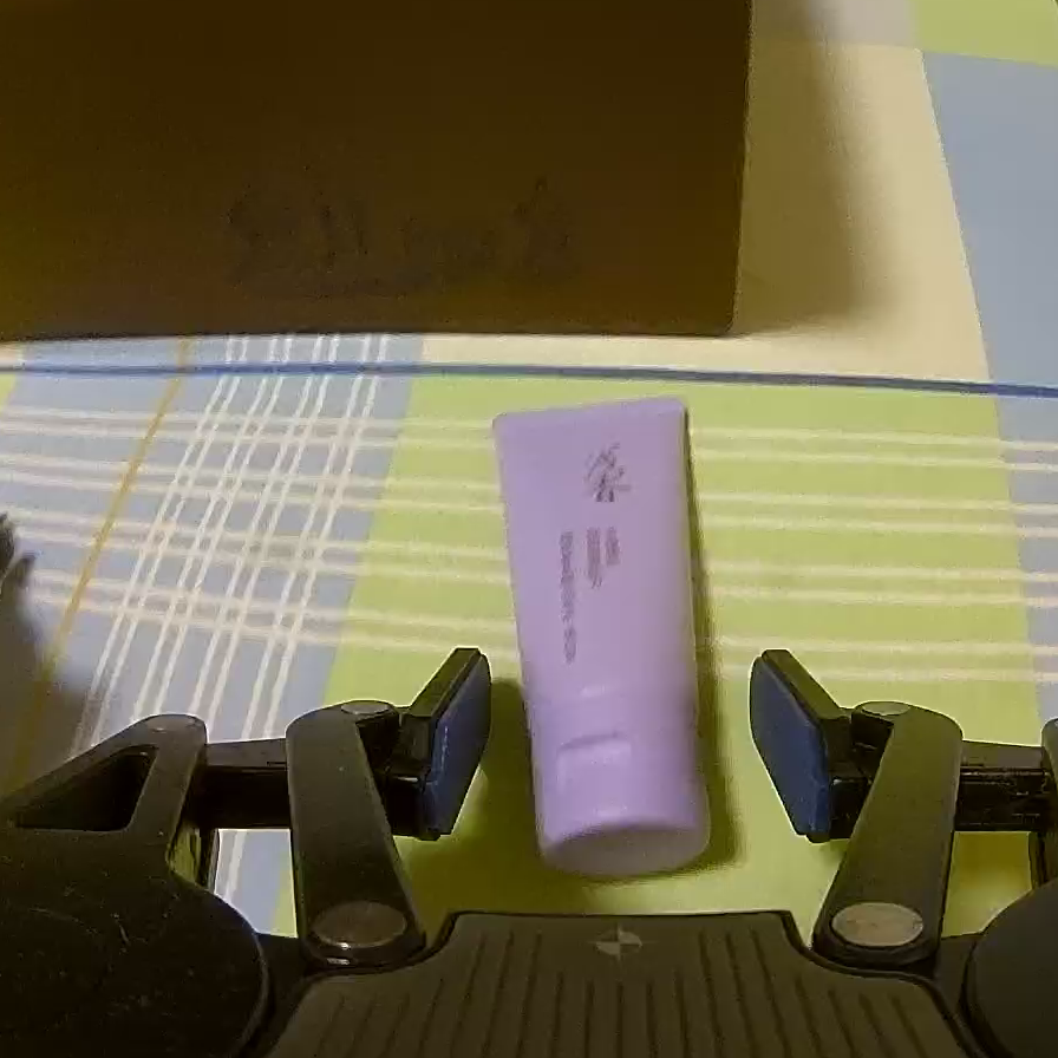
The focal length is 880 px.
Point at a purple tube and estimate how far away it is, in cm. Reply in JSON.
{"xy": [596, 476], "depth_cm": 17.2}
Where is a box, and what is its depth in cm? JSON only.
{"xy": [386, 39], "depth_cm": 15.4}
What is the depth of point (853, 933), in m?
0.056
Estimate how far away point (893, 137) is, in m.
0.268
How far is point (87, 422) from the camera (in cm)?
22.2
